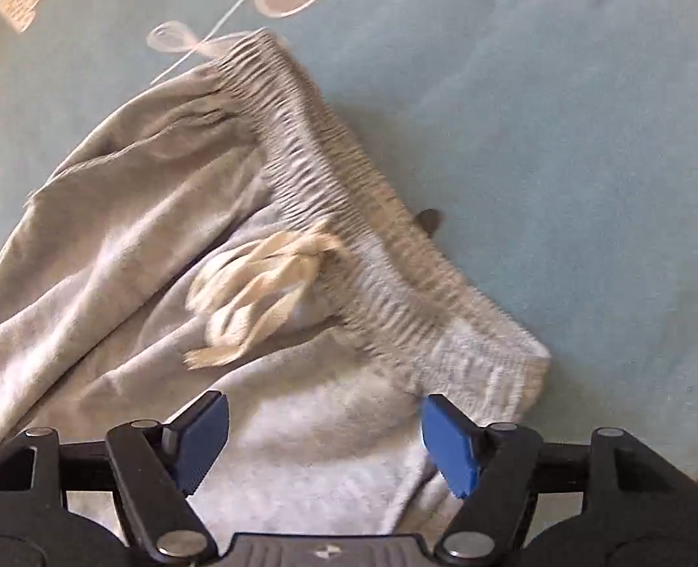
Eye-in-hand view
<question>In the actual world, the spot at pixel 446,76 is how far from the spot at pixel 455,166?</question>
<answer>About 0.057 meters</answer>
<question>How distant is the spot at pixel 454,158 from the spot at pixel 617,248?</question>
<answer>About 0.098 meters</answer>
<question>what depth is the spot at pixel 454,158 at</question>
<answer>About 0.246 meters</answer>
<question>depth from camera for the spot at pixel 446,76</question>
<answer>About 0.255 meters</answer>
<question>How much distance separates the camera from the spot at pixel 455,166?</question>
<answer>About 0.246 meters</answer>
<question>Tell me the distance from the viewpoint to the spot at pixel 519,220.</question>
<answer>About 0.234 meters</answer>
